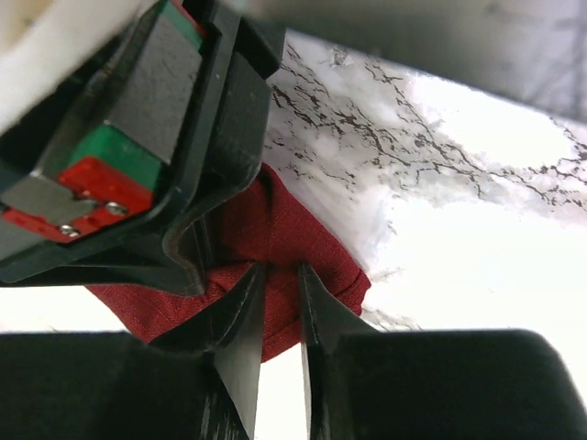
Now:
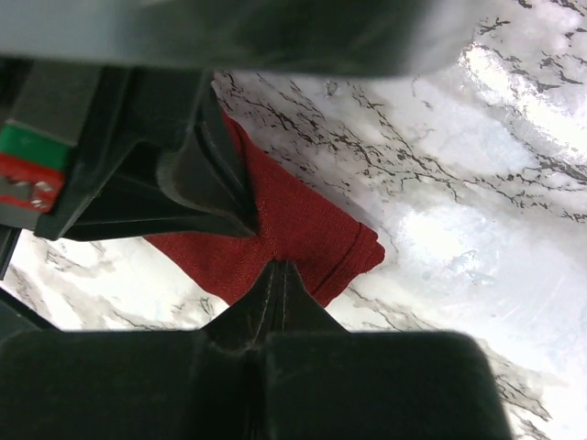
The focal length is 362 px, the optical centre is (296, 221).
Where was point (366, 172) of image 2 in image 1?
[376, 162]
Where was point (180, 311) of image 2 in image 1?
hidden
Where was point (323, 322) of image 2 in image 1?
on the gripper
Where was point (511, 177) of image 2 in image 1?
[544, 169]
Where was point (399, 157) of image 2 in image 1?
[417, 143]
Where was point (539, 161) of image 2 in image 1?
[579, 151]
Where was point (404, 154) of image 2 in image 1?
[422, 140]
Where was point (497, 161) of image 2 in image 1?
[531, 151]
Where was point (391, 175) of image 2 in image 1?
[405, 165]
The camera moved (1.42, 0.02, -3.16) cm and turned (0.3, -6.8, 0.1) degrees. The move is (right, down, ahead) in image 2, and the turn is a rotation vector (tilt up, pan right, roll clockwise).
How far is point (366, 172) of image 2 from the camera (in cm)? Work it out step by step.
Match in image 1: (376, 162)
Lens distortion: small
Without the rotation = (376, 162) rotated by (-0.3, 6.8, -0.1) degrees = (422, 162)
Parallax in x = 422 - 366 = 56 px
Pixels from centre = 422 - 296 = 126 px
Depth = (focal length × move right - pixels from centre × move ahead) / parallax = (362 × 1.42 - 126 × (-3.16)) / 56 = (514.04 - (-398.16)) / 56 = 912.2 / 56 = 16.3 cm
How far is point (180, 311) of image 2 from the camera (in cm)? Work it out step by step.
Match in image 1: hidden, so can't triangulate
Depth by eye ≈ 23.8 cm
